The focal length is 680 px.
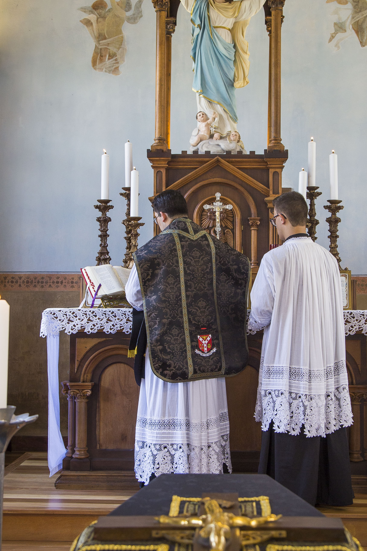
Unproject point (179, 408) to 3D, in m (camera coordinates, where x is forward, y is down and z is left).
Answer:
(3.67, 0.71, 0.02)

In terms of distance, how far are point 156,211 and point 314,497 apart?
1807mm

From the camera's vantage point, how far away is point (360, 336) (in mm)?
4411

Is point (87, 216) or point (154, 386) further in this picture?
point (87, 216)

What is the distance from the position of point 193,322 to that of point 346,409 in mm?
1013

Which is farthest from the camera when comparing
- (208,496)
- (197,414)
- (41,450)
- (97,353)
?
(41,450)

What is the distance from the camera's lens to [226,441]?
3.84 m

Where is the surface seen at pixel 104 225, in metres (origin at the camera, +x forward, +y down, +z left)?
(4.91, -0.36, 0.57)

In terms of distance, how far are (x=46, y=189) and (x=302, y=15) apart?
3213 millimetres

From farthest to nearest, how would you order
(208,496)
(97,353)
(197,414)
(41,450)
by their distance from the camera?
1. (41,450)
2. (97,353)
3. (197,414)
4. (208,496)

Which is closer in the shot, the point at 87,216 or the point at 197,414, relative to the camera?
the point at 197,414

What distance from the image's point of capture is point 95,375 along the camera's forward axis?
4.45m

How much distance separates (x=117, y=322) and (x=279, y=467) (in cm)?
131

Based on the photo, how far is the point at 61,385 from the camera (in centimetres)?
488

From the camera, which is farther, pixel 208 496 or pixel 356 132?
pixel 356 132

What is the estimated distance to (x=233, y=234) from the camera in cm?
510

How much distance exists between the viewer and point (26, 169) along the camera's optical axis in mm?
7148

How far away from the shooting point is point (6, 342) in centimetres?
156

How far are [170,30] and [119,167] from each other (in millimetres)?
1996

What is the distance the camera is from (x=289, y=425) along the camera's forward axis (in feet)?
12.3

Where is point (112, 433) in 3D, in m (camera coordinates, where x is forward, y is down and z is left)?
(4.43, 1.01, 0.46)

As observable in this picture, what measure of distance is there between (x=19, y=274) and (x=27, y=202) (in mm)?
755

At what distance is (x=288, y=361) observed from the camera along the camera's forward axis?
378 cm
